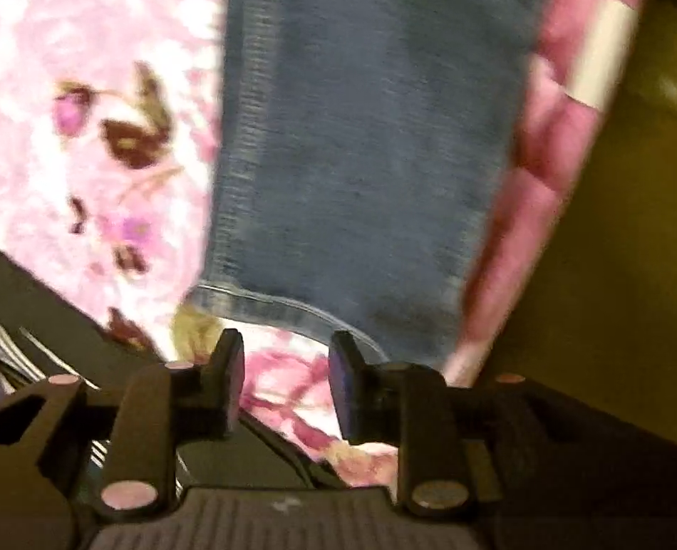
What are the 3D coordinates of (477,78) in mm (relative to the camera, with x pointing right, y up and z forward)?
(63, 85, 220)

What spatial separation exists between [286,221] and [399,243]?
61 mm

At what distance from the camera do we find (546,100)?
0.220 metres

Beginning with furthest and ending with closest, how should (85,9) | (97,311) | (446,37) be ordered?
(97,311), (85,9), (446,37)

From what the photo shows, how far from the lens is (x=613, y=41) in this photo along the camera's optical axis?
202mm

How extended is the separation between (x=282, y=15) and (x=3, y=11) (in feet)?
0.888

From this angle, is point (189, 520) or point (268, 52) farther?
point (268, 52)

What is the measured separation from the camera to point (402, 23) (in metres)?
0.217

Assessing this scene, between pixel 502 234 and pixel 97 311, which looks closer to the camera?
pixel 502 234

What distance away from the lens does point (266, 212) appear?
28.1 cm

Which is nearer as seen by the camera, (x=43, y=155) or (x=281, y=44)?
(x=281, y=44)

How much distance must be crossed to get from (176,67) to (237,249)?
11.3 cm

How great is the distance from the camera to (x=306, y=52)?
23.9 cm

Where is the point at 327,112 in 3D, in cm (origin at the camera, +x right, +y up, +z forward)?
(-0.5, 7.7, 24.7)

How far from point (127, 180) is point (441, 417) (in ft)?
0.997

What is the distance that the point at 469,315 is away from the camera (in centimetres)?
27.5

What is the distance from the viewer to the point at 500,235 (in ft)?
0.831

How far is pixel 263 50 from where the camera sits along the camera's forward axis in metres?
0.247

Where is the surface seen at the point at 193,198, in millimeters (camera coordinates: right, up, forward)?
(-88, 46, 317)

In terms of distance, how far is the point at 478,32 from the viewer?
0.693 feet

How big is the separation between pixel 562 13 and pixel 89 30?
289 mm

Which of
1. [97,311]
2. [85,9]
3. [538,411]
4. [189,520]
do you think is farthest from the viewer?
[97,311]

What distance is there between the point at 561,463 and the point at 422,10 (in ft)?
0.663
